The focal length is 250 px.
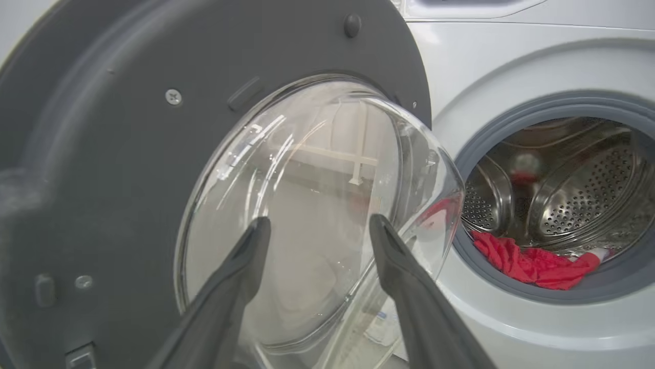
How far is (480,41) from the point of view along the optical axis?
34.0 cm

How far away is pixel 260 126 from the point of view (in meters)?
0.15

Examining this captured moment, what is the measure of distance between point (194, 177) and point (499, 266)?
20.58 inches

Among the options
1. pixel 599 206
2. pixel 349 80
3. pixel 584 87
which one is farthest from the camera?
pixel 599 206

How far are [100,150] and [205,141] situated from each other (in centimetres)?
4.7

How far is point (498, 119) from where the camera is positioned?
1.229 feet

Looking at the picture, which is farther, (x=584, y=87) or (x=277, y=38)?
(x=584, y=87)

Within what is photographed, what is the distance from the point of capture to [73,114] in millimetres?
99

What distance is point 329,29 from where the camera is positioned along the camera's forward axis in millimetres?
175

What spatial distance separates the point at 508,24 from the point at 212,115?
0.40m

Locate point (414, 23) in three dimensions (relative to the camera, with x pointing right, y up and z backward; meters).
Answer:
(0.132, 0.267, -0.373)

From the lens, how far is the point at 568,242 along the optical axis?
660 mm

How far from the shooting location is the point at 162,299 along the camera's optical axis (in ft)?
0.47

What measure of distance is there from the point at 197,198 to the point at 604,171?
2.828ft

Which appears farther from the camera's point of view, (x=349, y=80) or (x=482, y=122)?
(x=482, y=122)

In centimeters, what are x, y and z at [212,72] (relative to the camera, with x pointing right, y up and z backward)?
(-6.2, 6.8, -13.2)

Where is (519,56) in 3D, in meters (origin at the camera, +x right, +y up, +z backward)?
(0.258, 0.192, -0.326)

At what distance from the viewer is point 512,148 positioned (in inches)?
26.28

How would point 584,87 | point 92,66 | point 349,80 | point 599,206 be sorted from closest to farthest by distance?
point 92,66 → point 349,80 → point 584,87 → point 599,206

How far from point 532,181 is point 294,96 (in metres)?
0.76

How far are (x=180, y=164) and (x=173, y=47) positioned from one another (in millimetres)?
57

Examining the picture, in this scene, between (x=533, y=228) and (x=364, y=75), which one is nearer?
(x=364, y=75)

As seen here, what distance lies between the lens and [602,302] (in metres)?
0.37
